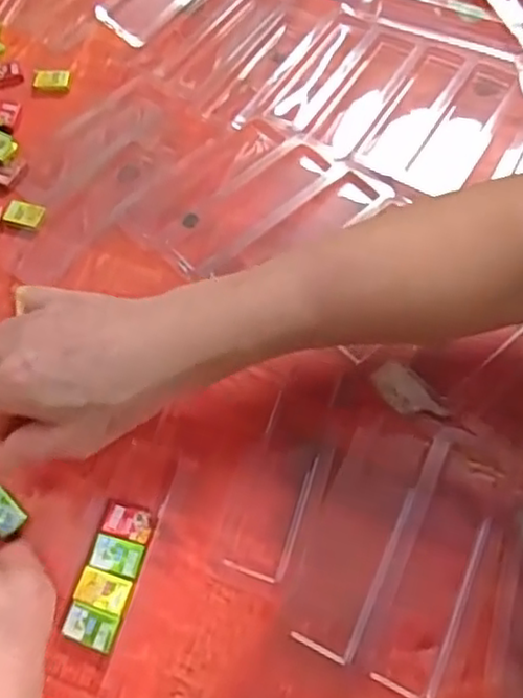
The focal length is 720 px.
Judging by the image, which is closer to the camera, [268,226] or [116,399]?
[116,399]

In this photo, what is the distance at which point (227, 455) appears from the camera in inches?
16.09

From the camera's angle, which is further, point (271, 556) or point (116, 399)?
point (271, 556)

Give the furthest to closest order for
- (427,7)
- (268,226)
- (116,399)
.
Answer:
1. (427,7)
2. (268,226)
3. (116,399)

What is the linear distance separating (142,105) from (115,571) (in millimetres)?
328

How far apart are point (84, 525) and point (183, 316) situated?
5.17 inches

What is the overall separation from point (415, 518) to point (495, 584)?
4.7 centimetres

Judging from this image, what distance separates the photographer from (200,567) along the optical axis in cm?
38.1

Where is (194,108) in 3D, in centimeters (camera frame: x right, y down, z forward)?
(-5.1, -18.1, 52.1)

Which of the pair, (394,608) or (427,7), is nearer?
(394,608)

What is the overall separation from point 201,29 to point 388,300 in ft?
1.112

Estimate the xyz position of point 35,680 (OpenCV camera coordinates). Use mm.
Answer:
(-85, 122, 277)

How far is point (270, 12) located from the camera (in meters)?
0.563

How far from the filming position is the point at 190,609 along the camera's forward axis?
37.4cm

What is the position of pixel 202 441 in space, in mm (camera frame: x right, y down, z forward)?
(-34, 50, 412)

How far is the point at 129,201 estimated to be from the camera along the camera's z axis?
47.9cm

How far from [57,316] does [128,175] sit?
16.6cm

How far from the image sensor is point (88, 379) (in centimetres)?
33.9

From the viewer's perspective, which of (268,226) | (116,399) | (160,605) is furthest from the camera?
(268,226)

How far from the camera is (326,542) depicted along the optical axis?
388 millimetres

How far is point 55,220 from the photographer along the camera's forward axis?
475 millimetres

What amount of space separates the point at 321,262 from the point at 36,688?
21.2cm

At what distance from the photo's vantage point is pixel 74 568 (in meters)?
0.380
